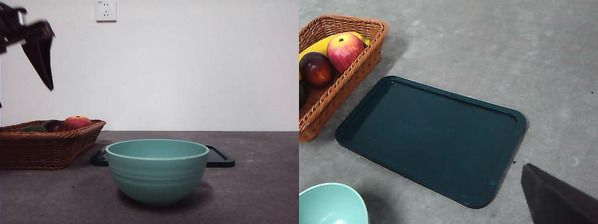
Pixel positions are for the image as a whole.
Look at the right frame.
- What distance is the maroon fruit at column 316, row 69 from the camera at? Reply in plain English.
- Close to 0.559 m.
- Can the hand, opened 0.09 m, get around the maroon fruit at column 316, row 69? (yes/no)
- Yes
